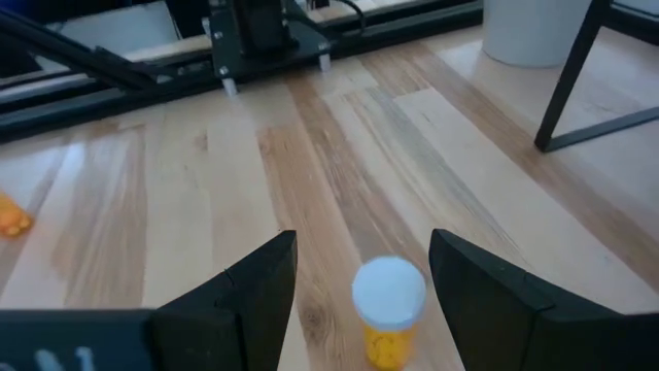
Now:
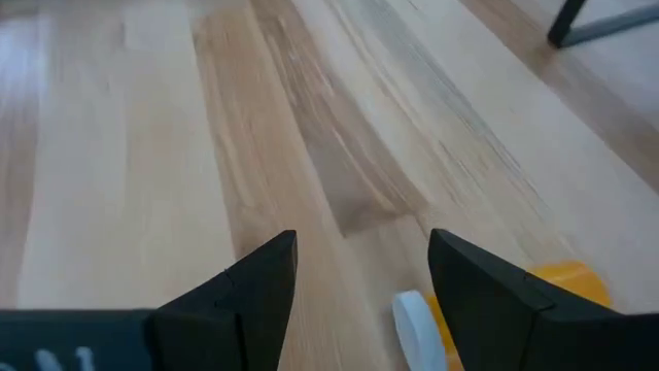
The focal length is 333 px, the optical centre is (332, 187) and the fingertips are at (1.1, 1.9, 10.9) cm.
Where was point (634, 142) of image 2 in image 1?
[606, 225]
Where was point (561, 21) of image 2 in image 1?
[543, 130]
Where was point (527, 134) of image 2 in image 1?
[521, 220]
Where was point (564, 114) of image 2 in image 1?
[550, 205]
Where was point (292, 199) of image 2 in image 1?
[340, 272]
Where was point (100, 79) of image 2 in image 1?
[191, 177]
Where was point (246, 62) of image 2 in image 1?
[300, 165]
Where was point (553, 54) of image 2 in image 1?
[539, 157]
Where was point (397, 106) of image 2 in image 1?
[419, 200]
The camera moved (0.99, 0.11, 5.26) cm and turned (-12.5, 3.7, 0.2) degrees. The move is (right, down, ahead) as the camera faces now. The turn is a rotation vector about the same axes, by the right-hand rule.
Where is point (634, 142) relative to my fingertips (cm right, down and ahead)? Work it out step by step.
In image 1: (606, 225)
Lens distortion: small
Without the rotation = (606, 225) rotated by (12.5, -3.7, -0.2) degrees = (572, 151)
Disparity in x = 572 - 634 = -62 px
Pixels from centre = 572 - 332 = 240 px
Depth = (focal length · move right - pixels from centre · move ahead) / disparity = (333 · 0.99 - 240 · 5.26) / (-62) = (329.67 - 1262.4) / (-62) = -932.73 / (-62) = 15.0 cm
Right of the camera ≈ 13.8 cm
Down from the camera ≈ -2.0 cm
From the fingertips = (right, down, depth) - fingertips = (13.8, -2.0, 15.0) - (1.1, 1.9, 10.9) = (12.7, -3.9, 4.1) cm
Would the fingertips close on that exact spot? no
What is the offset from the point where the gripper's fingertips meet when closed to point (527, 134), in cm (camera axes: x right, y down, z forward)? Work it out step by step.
In image 1: (521, 220)
Lens distortion: small
Without the rotation = (521, 220) rotated by (12.5, -3.7, -0.2) degrees = (494, 147)
Disparity in x = 494 - 527 = -33 px
Pixels from centre = 494 - 332 = 162 px
Depth = (focal length · move right - pixels from centre · move ahead) / disparity = (333 · 0.99 - 162 · 5.26) / (-33) = (329.67 - 852.12) / (-33) = -522.45 / (-33) = 15.8 cm
Right of the camera = (x - centre x) · depth / focal length = (527 - 332) · 15.8 / 333 = 9.3 cm
Down from the camera = (y - centre y) · depth / focal length = (134 - 187) · 15.8 / 333 = -2.5 cm
From the fingertips = (right, down, depth) - fingertips = (9.3, -2.5, 15.8) - (1.1, 1.9, 10.9) = (8.2, -4.4, 4.9) cm
Would the fingertips close on that exact spot? no
